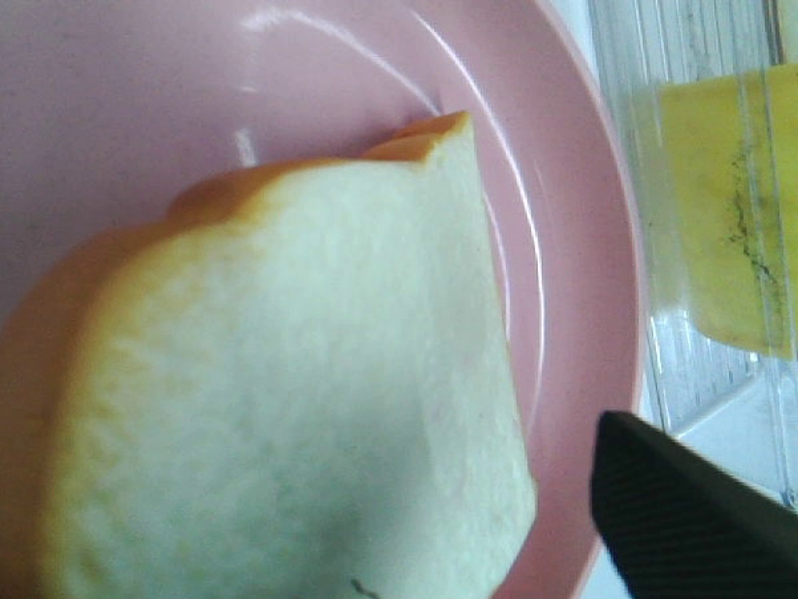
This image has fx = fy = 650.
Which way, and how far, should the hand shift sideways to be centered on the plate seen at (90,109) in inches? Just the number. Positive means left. 2.1
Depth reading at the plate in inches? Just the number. 5.0
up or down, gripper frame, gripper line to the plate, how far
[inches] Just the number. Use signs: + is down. -2.4
